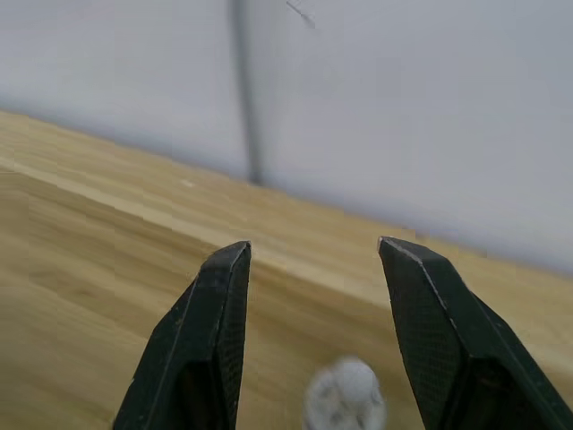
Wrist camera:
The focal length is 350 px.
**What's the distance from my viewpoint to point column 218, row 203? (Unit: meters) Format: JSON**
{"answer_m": 0.220}

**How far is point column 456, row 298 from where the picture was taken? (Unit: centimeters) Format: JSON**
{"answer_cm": 6.6}

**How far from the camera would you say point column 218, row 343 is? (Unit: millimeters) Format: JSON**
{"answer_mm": 61}

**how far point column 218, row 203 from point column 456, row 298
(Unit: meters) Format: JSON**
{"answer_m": 0.173}

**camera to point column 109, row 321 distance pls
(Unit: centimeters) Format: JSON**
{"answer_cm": 14.8}

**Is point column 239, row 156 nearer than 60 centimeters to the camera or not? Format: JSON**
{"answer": true}

